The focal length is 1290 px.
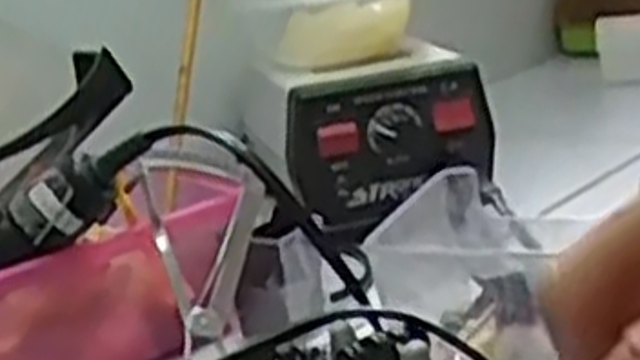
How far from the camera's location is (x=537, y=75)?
3.041ft

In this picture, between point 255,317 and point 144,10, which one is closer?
point 255,317

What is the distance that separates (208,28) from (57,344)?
24.8 cm

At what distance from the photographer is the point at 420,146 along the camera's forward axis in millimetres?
644

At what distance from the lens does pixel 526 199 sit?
878 mm

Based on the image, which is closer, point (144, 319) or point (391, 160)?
point (144, 319)

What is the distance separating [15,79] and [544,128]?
0.399 m

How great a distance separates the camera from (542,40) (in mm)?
1053

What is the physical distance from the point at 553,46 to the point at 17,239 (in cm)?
67.1

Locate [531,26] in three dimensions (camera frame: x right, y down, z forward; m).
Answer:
(0.170, -0.124, 1.044)

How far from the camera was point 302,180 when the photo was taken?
2.115 ft

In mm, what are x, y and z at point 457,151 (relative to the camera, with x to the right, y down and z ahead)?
(69, -14, 658)

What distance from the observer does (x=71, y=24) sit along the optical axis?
29.89 inches

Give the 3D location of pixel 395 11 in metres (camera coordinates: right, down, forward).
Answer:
(0.040, -0.089, 0.680)

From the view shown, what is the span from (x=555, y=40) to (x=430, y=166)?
1.467 ft

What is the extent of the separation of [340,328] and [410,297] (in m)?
0.087

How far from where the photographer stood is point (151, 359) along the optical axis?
54.5cm

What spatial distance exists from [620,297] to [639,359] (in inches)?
0.86

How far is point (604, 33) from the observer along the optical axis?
0.952 metres

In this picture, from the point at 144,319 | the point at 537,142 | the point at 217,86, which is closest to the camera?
the point at 144,319

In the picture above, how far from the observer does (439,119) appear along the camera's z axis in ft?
2.121

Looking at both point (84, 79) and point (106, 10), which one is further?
point (106, 10)

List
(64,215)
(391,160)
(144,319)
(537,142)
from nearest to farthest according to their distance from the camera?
(64,215) < (144,319) < (391,160) < (537,142)
